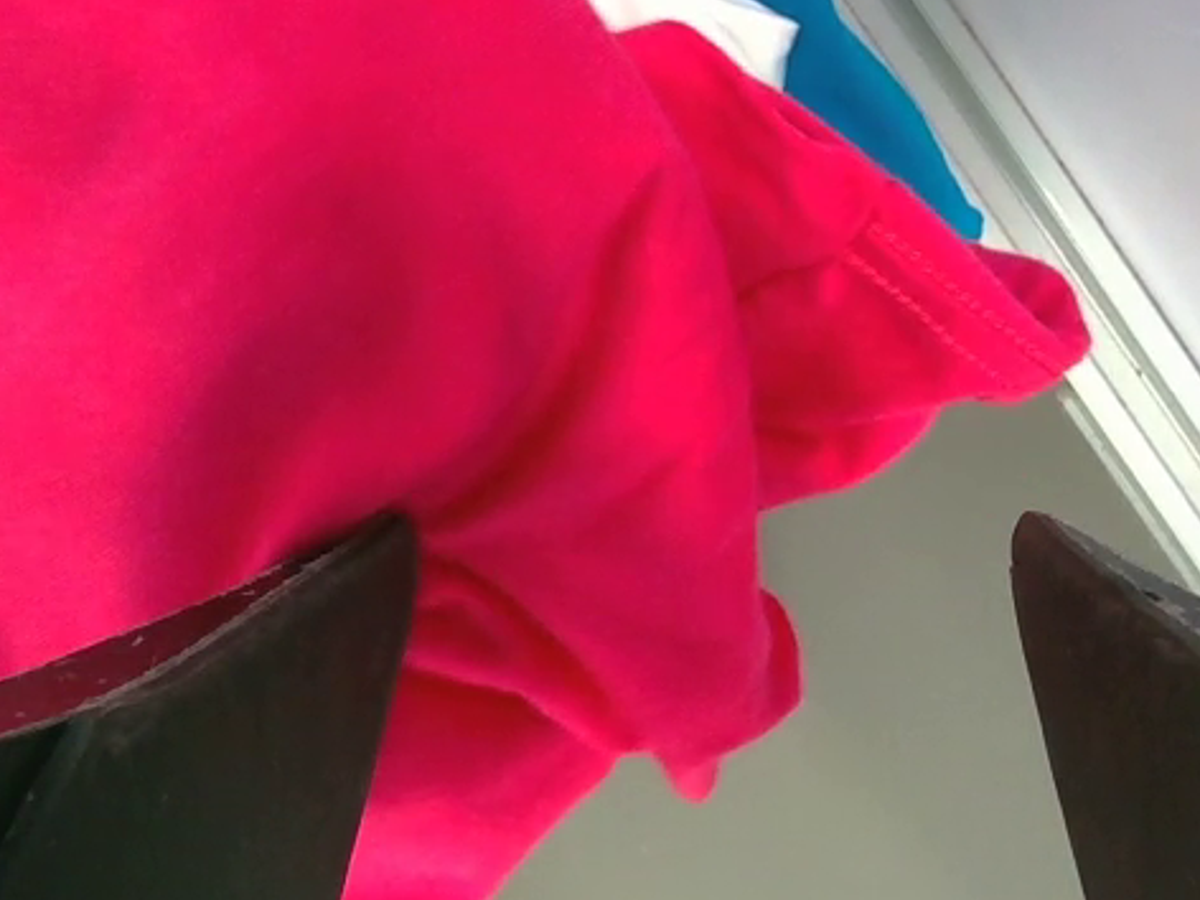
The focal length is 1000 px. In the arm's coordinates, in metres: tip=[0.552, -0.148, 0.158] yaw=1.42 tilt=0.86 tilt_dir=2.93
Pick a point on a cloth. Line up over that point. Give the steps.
Cloth: at (321, 232)
Spot straight below the gripper: (712, 535)
Gap right in the image ≈ -0.052 m
Gap up in the image ≈ 0.041 m
Image right, in the arm's axes = (cos(yaw), sin(yaw)) = (cos(1.42), sin(1.42)) = (0.150, 0.989)
Image up, in the arm's axes = (-sin(yaw), cos(yaw)) = (-0.989, 0.150)
Move = gap right * image right + gap up * image up = -0.052 * (0.150, 0.989) + 0.041 * (-0.989, 0.150) = (-0.048, -0.045) m
Goal = tip + move = (0.552, -0.148) + (-0.048, -0.045) = (0.504, -0.193) m
Length of the move = sqrt((-0.048)^2 + (-0.045)^2) = 0.066 m
Lined up before the move (within 0.02 m)? 0.066 >= 0.02, so no
